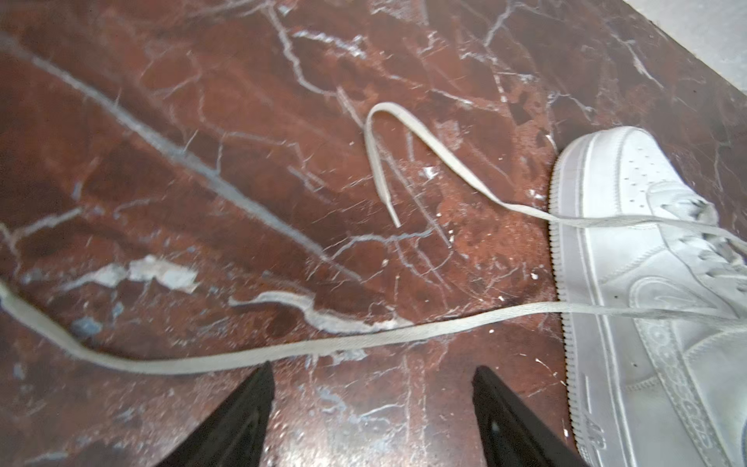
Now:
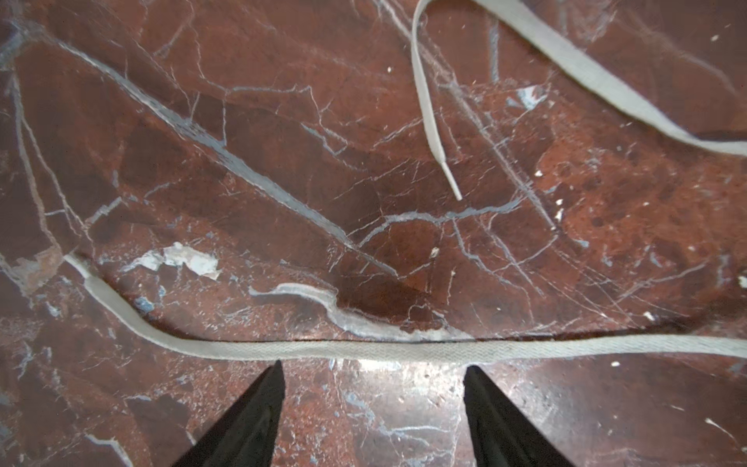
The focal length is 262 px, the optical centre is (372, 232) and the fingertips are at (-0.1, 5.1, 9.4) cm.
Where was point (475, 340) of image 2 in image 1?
[415, 325]
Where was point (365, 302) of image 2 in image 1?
[336, 303]
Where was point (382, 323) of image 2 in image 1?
[350, 320]
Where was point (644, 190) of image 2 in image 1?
[487, 227]
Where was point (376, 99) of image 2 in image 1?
[343, 159]
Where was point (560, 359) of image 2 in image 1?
[464, 332]
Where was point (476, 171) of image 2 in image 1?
[405, 210]
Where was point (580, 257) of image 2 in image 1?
[465, 264]
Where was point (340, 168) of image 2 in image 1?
[317, 201]
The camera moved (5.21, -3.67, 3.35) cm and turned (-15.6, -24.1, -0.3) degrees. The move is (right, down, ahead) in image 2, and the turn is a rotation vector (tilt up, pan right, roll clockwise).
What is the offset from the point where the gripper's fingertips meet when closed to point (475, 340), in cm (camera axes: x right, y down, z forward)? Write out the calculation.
Same point in image 1: (415, 325)
Lens distortion: small
Corrected for the turn = (415, 325) rotated by (15.6, 24.1, 0.3) degrees = (538, 259)
Parallax in y = 259 - 340 = -81 px
Pixels from centre = 259 - 232 = 27 px
Depth = (focal length × move down - pixels from centre × move ahead) / parallax = (262 × (-3.67) - 27 × 3.35) / (-81) = (-961.54 - 90.45) / (-81) = -1051.99 / (-81) = 13.0 cm
Right of the camera ≈ 5.1 cm
Down from the camera ≈ 5.0 cm
From the fingertips = (right, down, depth) - fingertips = (5.1, 5.0, 13.0) - (-0.1, 5.1, 9.4) = (5.2, -0.1, 3.6) cm
Between the fingers? no
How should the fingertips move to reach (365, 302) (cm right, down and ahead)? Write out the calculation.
Same point in image 1: (336, 303)
Lens distortion: small
Corrected for the turn = (336, 303) rotated by (15.6, 24.1, 0.3) degrees = (448, 230)
Parallax in x = 448 - 365 = 83 px
Pixels from centre = 448 - 372 = 76 px
Depth = (focal length × move right - pixels from centre × move ahead) / parallax = (262 × 5.21 - 76 × 3.35) / 83 = (1365.02 - 254.6) / 83 = 1110.42 / 83 = 13.4 cm
Right of the camera ≈ -0.4 cm
Down from the camera ≈ 3.4 cm
From the fingertips = (right, down, depth) - fingertips = (-0.4, 3.4, 13.4) - (-0.1, 5.1, 9.4) = (-0.3, -1.7, 4.0) cm
Between the fingers? no
